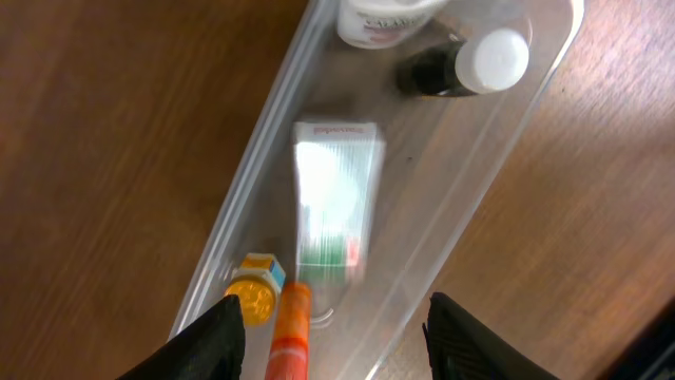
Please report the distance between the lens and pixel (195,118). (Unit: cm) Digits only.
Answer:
28
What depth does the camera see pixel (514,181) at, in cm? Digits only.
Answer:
30
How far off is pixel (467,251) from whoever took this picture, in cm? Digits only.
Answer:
32
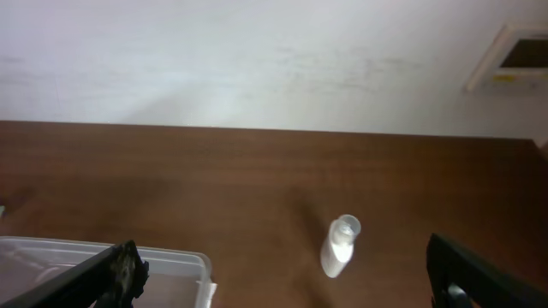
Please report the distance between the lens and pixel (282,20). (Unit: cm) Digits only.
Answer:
45
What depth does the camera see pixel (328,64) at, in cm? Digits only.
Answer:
51
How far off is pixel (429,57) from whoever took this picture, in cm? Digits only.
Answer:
49
